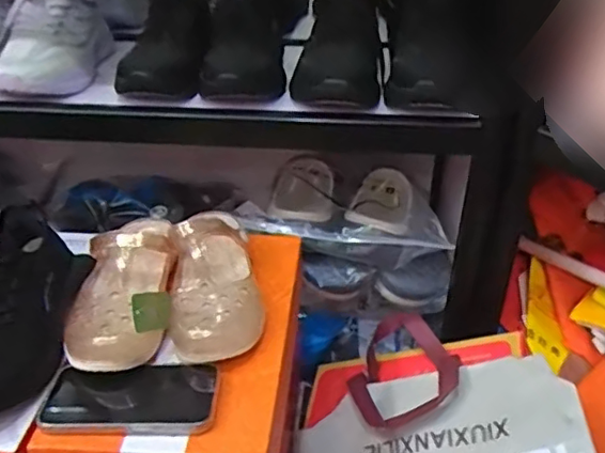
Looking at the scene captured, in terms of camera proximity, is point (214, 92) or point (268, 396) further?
point (214, 92)

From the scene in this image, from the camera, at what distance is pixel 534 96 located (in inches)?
25.07

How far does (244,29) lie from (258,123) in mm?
112

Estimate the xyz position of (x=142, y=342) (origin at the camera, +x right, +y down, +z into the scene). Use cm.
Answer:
(-14.2, 10.3, 55.4)

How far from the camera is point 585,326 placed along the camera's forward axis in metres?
0.802

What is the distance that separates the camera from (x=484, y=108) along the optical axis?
661mm

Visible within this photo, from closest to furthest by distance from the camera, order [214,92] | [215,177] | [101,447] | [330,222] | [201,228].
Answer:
[101,447]
[201,228]
[214,92]
[330,222]
[215,177]

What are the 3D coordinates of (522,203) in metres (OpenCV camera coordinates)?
(0.251, -0.026, 0.715)

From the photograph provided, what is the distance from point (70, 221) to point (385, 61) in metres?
0.436

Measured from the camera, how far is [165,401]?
59.0 centimetres

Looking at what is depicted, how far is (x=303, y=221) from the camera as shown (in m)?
0.778

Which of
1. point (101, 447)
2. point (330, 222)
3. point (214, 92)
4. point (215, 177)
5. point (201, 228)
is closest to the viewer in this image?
point (101, 447)

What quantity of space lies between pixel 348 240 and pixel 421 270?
11.0 centimetres

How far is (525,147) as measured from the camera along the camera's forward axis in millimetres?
667

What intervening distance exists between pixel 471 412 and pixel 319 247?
26.7cm

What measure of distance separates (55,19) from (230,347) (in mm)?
431

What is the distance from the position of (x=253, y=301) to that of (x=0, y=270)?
0.758 ft

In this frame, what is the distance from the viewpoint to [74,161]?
0.924 meters

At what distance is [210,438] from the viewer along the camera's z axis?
20.24 inches

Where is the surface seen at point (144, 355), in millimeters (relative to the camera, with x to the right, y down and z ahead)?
(-142, 116, 561)

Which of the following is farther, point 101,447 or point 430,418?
point 430,418

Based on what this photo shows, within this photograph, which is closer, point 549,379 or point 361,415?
point 549,379

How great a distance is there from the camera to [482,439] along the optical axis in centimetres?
64.1
